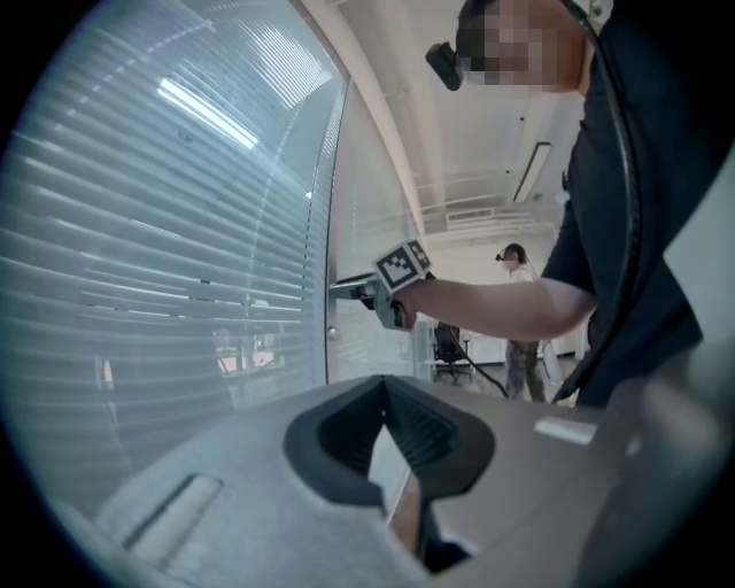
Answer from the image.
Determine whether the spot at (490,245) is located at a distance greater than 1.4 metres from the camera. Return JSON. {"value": true}
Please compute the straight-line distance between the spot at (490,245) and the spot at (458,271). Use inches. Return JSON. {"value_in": 35.7}
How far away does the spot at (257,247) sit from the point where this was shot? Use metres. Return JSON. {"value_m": 0.246}
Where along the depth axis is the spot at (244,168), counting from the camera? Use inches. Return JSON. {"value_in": 8.3}
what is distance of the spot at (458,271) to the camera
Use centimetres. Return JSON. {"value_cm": 319.9}
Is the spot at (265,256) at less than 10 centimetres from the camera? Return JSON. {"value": false}
